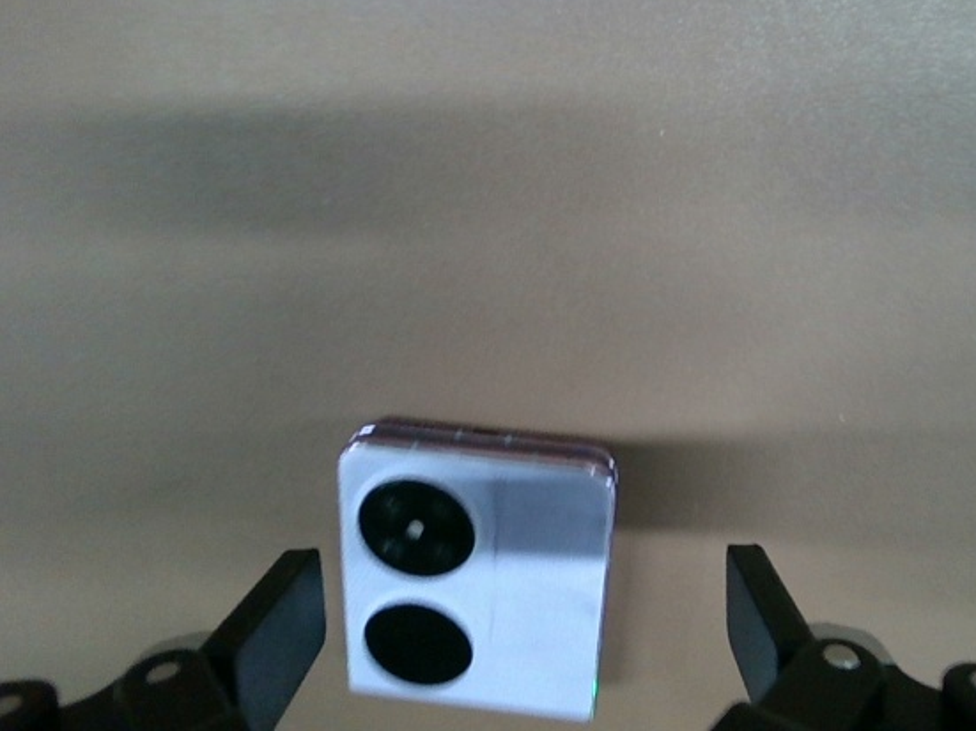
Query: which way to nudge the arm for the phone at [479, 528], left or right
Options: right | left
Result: left
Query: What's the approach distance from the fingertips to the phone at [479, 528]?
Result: 0.6 inches
